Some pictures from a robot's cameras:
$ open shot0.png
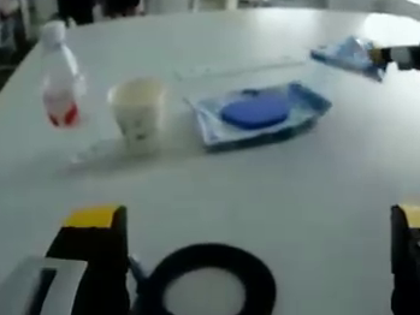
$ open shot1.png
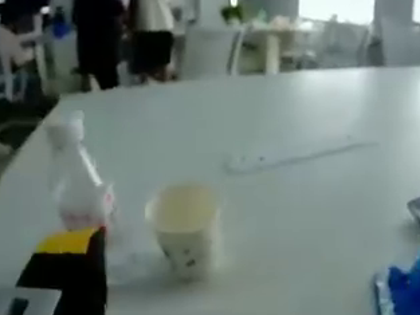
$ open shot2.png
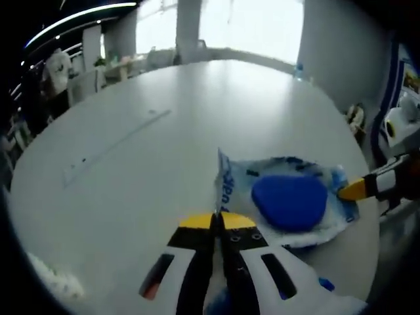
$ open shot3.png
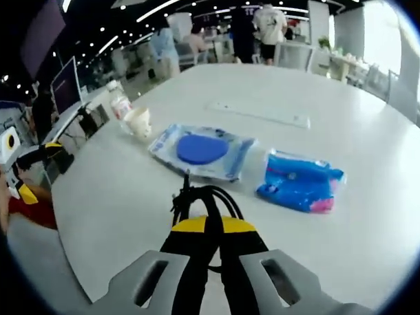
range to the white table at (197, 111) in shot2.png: 0.313 m
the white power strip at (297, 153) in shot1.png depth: 0.490 m
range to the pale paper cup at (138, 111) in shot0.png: 0.270 m
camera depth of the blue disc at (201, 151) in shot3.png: 0.275 m
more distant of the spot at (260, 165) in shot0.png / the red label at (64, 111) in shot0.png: the spot at (260, 165) in shot0.png
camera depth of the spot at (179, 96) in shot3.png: 0.530 m
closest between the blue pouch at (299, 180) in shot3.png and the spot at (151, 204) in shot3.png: the blue pouch at (299, 180) in shot3.png
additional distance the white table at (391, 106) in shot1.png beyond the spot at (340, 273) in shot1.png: 0.402 m
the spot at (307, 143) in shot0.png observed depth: 0.335 m
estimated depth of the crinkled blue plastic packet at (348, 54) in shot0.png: 0.310 m
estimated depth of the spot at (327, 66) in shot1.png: 2.239 m
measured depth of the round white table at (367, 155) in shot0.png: 0.309 m
